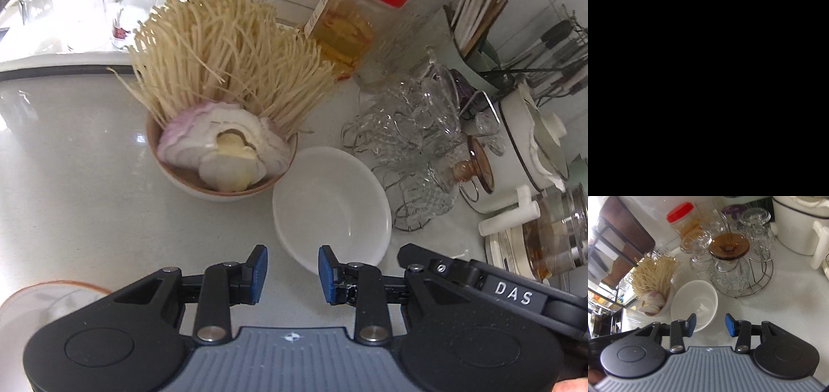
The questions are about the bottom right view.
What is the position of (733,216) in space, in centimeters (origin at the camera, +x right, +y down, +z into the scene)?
(4.7, -15.1, 19.1)

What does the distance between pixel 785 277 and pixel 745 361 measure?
244 mm

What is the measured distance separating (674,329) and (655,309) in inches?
7.53

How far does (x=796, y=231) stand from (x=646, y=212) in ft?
1.485

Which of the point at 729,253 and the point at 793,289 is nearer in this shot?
the point at 729,253

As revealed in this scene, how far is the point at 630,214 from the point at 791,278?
50.7 cm

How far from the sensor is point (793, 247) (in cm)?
21.9

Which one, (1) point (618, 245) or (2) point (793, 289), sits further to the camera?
(1) point (618, 245)

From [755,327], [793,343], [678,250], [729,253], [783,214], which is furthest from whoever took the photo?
[678,250]

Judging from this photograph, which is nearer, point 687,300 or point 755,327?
point 755,327

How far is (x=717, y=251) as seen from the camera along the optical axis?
0.478ft

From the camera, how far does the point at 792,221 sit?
0.157m

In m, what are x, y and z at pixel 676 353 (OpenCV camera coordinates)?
(-0.019, 0.035, 0.053)

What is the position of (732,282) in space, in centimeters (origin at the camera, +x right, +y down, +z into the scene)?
(3.8, -1.3, 18.8)

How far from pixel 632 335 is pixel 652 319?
317 millimetres

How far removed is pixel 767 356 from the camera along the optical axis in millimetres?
46

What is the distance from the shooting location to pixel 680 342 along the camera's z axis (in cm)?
6.2

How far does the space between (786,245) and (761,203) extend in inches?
5.57

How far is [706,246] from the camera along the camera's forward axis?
0.572 feet

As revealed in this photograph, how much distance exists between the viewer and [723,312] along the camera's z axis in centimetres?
24.9

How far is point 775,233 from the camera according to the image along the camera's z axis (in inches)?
9.79

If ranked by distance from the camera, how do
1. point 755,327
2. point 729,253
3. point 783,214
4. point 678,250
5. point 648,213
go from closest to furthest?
point 755,327 → point 729,253 → point 783,214 → point 648,213 → point 678,250

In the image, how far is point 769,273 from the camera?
23.7 cm
